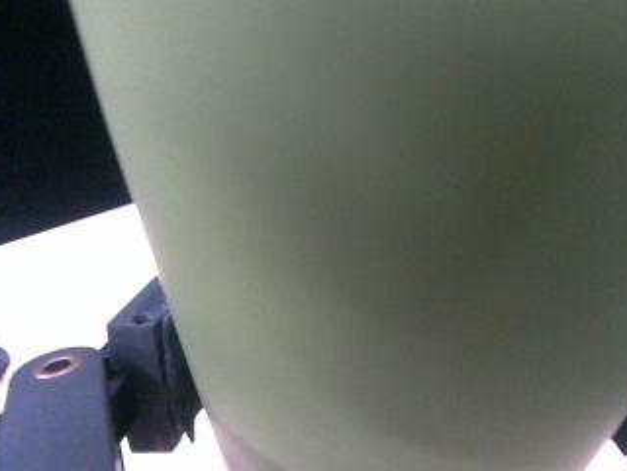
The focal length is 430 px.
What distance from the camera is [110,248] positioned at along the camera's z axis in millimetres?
410

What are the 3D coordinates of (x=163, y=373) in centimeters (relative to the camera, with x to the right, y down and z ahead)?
(-2.4, 2.3, 7.1)

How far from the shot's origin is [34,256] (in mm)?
403

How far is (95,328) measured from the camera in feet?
1.060

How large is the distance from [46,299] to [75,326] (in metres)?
0.050

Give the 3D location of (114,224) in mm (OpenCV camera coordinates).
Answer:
(-201, -11, 445)

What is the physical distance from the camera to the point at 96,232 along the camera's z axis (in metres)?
0.432

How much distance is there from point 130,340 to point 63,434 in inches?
0.66

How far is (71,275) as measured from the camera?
0.376 metres

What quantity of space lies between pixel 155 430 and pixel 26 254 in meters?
0.407

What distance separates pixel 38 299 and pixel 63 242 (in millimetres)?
82

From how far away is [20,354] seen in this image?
30.5cm

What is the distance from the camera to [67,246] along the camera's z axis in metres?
0.414

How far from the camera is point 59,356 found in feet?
0.223

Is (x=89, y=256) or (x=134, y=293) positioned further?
(x=89, y=256)
